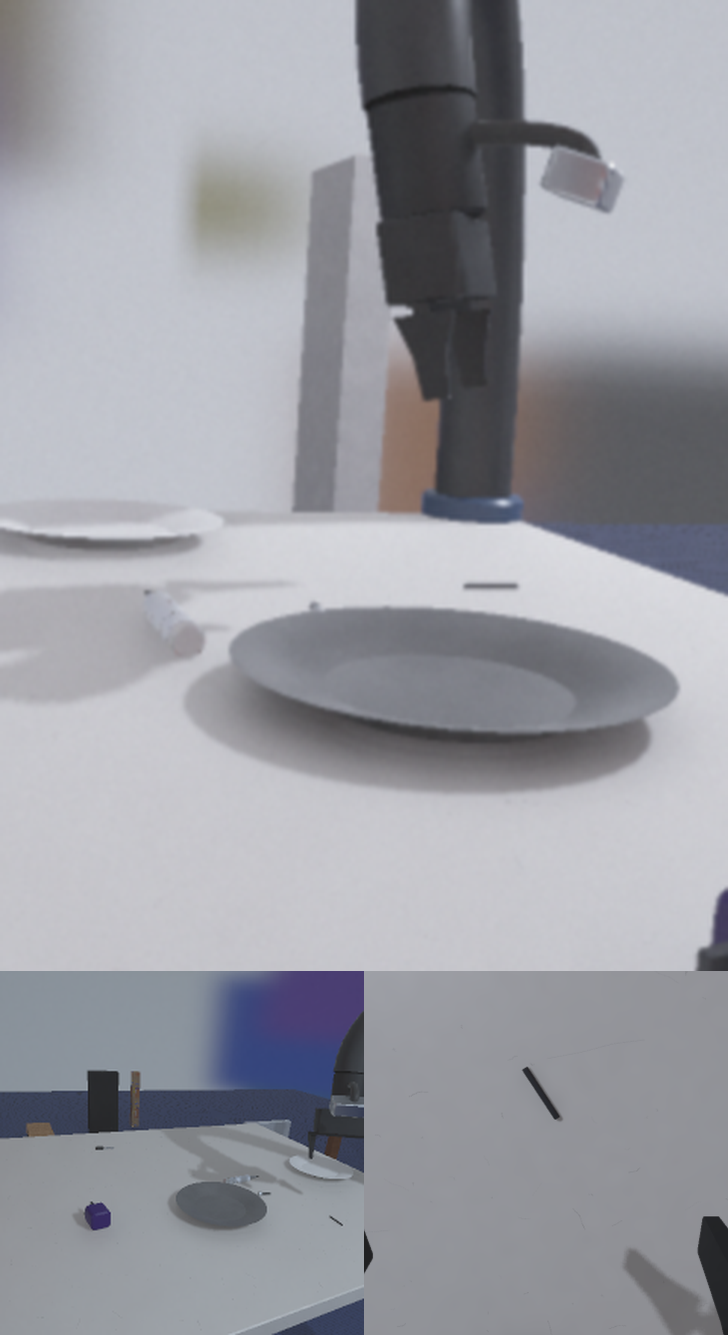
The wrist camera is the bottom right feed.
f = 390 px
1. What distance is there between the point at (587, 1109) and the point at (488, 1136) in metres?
0.065 m
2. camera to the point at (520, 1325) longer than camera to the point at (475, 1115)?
yes
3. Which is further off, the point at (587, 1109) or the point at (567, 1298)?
the point at (567, 1298)
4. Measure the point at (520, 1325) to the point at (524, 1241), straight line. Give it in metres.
0.070 m
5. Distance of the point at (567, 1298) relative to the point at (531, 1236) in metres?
0.054 m
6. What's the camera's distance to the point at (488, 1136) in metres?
0.247 m
